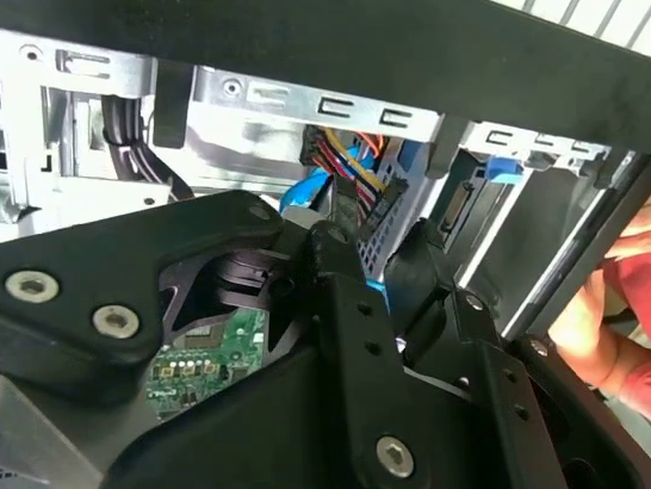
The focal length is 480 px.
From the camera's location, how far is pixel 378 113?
0.509 feet

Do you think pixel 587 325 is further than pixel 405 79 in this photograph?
Yes

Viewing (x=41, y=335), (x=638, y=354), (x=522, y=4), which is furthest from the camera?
(x=638, y=354)

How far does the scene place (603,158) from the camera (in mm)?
207

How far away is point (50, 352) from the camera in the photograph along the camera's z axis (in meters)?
0.06

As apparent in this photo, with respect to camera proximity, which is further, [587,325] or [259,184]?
[587,325]

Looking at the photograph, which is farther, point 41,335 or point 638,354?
point 638,354

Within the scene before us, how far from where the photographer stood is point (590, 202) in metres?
0.23

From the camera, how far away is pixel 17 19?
10.9cm

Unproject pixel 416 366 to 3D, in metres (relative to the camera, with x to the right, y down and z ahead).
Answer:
(0.022, 0.030, 0.115)

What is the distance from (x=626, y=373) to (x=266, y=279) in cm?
79.1

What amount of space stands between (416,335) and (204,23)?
0.319ft

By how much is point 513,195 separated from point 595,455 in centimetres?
15.1

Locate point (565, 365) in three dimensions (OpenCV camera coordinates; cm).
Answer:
(5.9, 3.0, 11.2)

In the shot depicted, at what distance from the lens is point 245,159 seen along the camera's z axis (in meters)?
0.34

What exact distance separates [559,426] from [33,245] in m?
0.11

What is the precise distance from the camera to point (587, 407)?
0.320ft

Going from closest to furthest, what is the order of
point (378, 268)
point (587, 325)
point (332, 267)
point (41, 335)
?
point (41, 335), point (332, 267), point (378, 268), point (587, 325)

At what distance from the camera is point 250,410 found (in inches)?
2.70

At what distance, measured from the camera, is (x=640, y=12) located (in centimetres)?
36.8

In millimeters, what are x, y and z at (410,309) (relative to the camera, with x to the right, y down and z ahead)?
(24, 18, 131)

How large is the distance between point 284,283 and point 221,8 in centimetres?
7.1

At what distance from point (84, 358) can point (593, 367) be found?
78.0 centimetres
